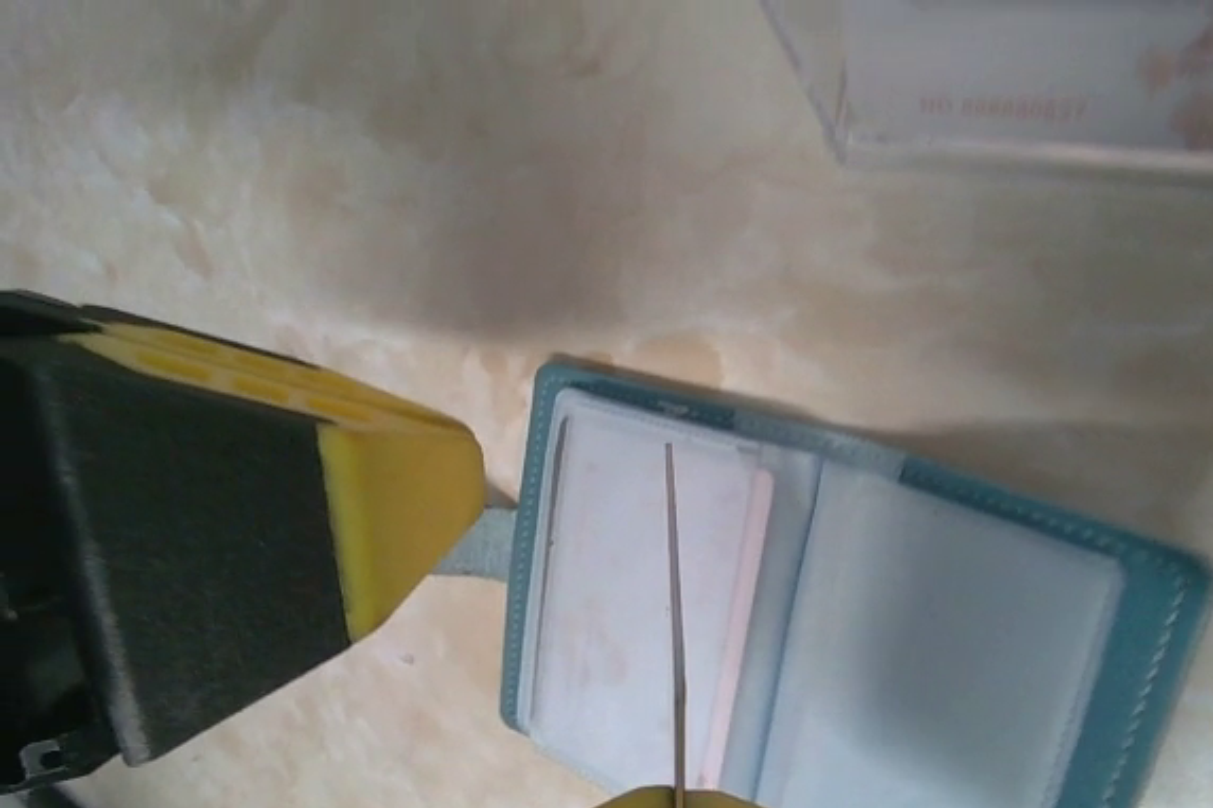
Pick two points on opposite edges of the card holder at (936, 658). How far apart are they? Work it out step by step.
Actual size ≈ 15.2 cm
Edges: (515, 543), (1144, 775)
Size in pixels = √((1144 − 515)² + (775 − 543)²) = 670 px
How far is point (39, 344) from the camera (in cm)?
11.2
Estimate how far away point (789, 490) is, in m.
0.174
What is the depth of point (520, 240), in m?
0.214
